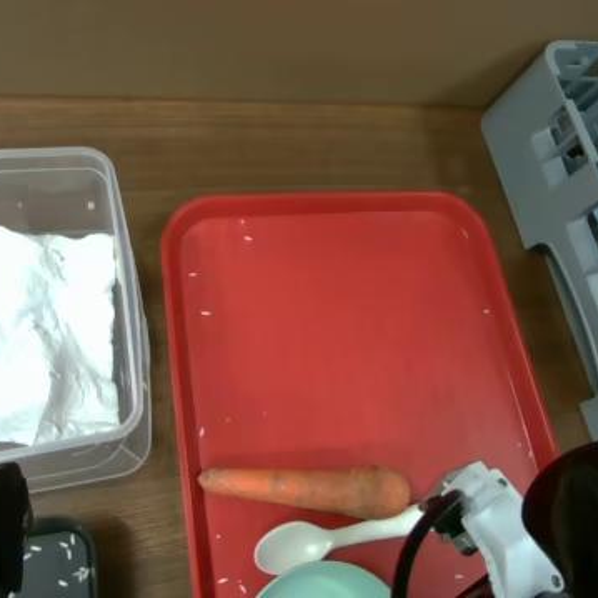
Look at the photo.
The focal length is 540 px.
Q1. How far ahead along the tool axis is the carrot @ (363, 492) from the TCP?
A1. 20.3cm

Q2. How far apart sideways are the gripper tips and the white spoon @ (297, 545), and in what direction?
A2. right: 0.1cm

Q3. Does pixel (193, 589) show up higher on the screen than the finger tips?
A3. no

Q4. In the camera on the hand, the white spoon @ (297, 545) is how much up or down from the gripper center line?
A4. down: 24.2cm

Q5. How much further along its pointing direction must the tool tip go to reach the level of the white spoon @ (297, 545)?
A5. 18.7cm

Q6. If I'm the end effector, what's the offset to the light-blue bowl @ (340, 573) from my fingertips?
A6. right: 3.0cm; down: 24.6cm; forward: 16.8cm

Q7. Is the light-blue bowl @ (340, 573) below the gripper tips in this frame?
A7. yes

